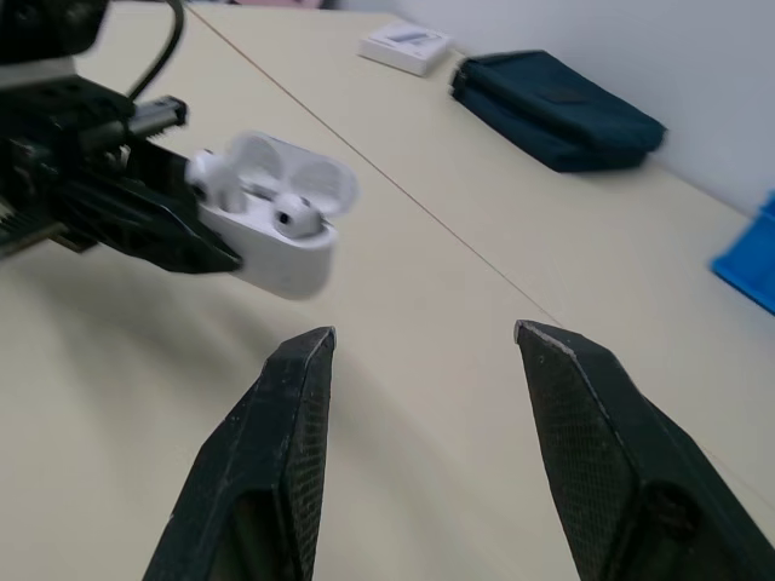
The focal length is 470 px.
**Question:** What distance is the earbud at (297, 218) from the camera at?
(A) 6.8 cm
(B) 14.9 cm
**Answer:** (B)

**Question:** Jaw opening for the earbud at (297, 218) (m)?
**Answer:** 0.015 m

